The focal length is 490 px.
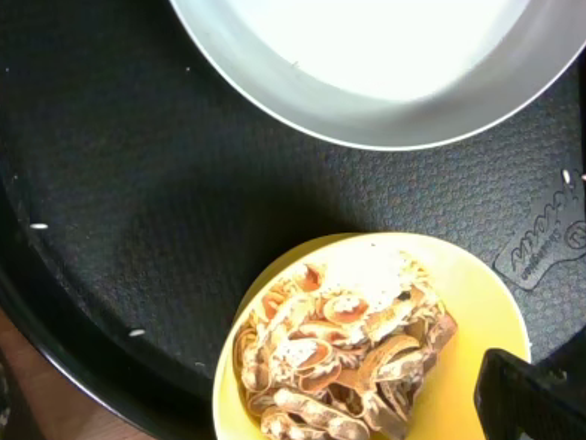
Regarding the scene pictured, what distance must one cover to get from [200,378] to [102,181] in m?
0.10

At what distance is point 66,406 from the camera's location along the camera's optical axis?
0.21 metres

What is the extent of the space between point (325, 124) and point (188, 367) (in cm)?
12.1

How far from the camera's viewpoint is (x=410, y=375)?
0.725 feet

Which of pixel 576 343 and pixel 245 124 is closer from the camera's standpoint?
pixel 245 124

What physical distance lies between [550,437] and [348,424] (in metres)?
0.14

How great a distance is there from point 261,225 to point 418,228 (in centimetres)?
7.2

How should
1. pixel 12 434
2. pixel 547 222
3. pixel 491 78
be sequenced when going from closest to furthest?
pixel 12 434
pixel 491 78
pixel 547 222

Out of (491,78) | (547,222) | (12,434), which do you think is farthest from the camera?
(547,222)

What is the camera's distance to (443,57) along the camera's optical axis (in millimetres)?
209

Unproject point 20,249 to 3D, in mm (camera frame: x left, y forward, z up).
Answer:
(109, 183, -12)

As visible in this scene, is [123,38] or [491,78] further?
[491,78]

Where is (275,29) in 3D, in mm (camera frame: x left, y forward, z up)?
(7, 191, 76)

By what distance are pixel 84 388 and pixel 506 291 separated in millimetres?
165

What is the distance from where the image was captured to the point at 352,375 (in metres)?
0.21

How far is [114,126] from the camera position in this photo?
0.19 meters

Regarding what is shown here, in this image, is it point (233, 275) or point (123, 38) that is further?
point (233, 275)

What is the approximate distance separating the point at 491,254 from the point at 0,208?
0.21 metres

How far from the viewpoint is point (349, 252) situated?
20.4cm

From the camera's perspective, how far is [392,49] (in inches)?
8.01

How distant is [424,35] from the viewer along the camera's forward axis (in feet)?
0.67

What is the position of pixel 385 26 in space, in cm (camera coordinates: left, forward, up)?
(-3.8, 20.1, 8.0)

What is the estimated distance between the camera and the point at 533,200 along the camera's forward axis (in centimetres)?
23.4
